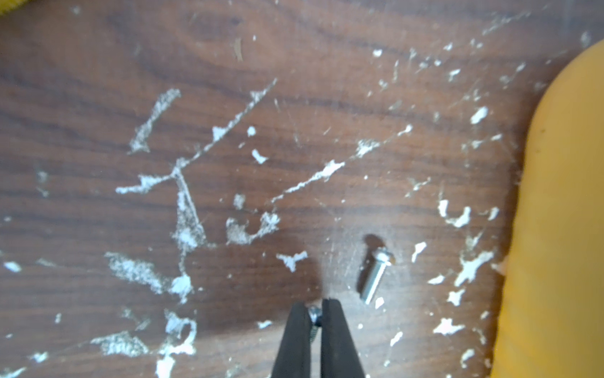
What distance separates the point at 345,369 from the camera? Approximately 2.5in.
Tell me how much more distant the point at 418,350 is than the point at 81,156. Approximately 1.4in.
Which is the more distant of the point at 124,29 and the point at 153,306? The point at 153,306.
How far is the point at 558,257 from me, looking through this camera? Approximately 3.3in.
What's the distance from my viewpoint to the point at 489,133? Approximately 3.9in.
